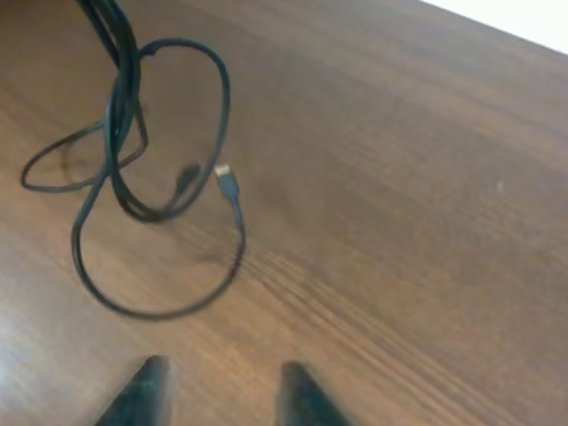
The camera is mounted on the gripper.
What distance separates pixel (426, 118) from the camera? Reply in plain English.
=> Looks like 570 millimeters.
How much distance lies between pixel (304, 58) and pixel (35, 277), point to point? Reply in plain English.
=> 394 millimeters or so.
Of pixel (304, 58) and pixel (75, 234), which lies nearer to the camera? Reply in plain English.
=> Pixel (75, 234), by the look of it.
